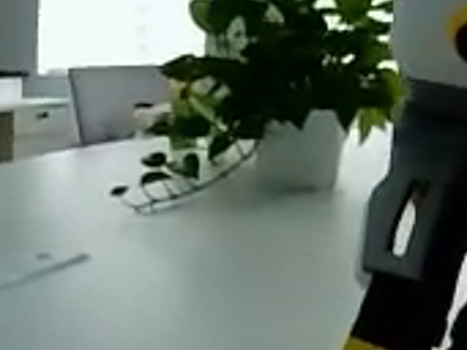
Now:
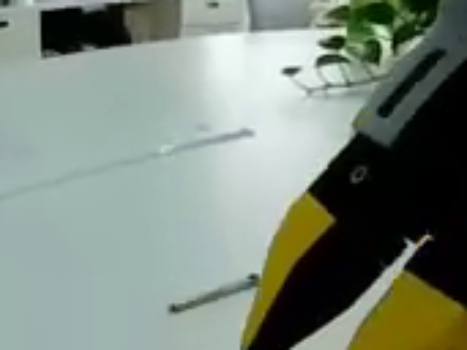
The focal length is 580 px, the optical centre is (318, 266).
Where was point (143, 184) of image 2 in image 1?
[0, 317]
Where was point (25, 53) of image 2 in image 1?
out of view
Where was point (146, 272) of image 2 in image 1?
out of view
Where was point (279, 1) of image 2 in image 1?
[105, 110]
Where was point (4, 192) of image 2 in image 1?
out of view
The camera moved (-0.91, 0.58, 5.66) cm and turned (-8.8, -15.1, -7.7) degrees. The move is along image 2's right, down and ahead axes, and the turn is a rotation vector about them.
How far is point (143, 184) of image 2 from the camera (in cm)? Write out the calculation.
Match in image 1: (0, 317)
Lens distortion: too large to triangulate
Depth ≈ 40.9 cm
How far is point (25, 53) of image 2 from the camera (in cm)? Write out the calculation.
Match in image 1: out of view, so can't triangulate
Depth ≈ 243.4 cm
